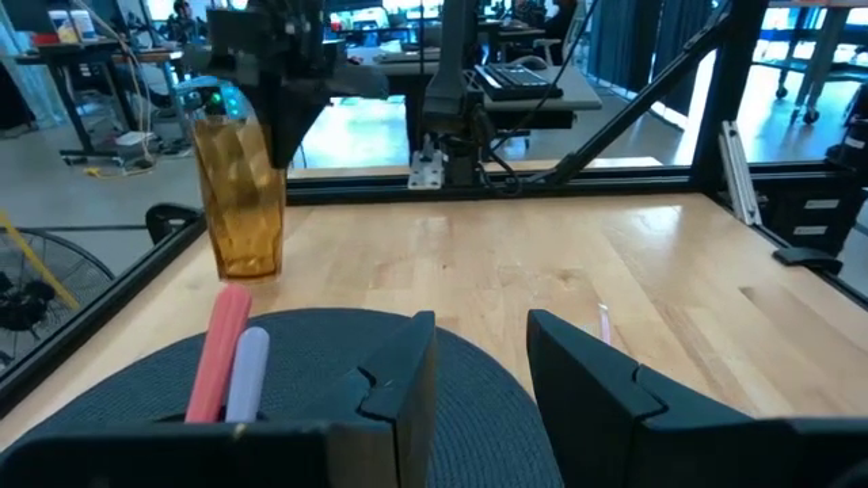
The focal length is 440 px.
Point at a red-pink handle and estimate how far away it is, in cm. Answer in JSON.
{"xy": [231, 312], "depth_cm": 24.4}
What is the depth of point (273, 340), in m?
0.391
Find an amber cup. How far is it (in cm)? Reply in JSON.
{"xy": [242, 185], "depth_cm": 39.5}
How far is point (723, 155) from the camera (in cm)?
60.5
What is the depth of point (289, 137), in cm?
40.2
